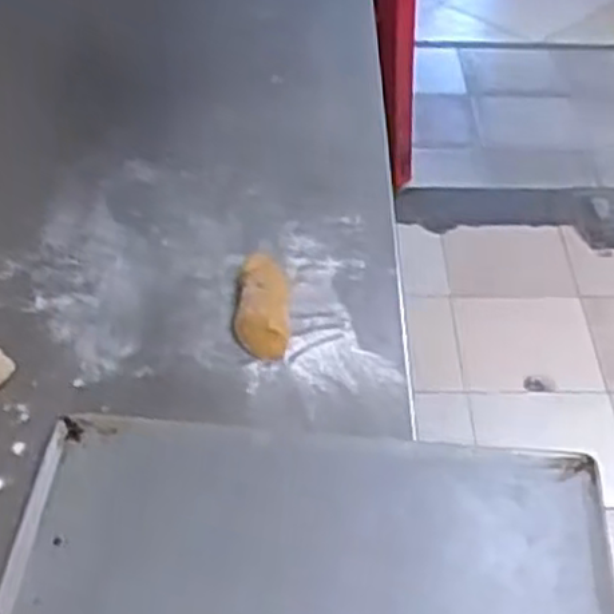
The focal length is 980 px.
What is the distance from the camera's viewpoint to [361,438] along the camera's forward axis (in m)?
0.833

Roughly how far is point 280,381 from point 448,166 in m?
2.096

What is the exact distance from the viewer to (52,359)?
91.0 centimetres

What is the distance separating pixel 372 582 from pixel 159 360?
12.00 inches

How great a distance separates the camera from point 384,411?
0.858 metres

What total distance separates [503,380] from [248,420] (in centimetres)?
127.5

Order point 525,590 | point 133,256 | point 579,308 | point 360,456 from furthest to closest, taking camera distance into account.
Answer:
point 579,308 > point 133,256 > point 360,456 > point 525,590

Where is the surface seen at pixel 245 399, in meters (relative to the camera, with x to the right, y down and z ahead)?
(-0.054, 0.081, 0.863)

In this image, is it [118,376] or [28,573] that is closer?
[28,573]

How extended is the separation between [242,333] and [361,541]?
0.825ft

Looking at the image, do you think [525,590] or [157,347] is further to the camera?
[157,347]

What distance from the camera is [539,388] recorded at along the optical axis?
2.025 m

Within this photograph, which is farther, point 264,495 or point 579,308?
point 579,308

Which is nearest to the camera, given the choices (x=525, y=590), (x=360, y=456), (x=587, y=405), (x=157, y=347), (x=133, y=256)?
(x=525, y=590)

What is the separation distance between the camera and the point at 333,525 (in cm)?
77.0

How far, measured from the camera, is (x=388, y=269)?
1023mm

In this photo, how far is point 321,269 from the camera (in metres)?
1.012

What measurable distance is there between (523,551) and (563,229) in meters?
1.771

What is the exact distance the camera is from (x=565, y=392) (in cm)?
201.6

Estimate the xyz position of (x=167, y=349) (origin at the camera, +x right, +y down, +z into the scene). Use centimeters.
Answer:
(-13.0, 4.1, 92.8)

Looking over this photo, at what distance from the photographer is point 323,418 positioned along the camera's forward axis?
2.780 feet

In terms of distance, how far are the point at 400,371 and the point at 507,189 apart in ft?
6.354

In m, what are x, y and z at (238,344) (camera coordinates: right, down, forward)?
(-0.064, 0.035, 0.925)
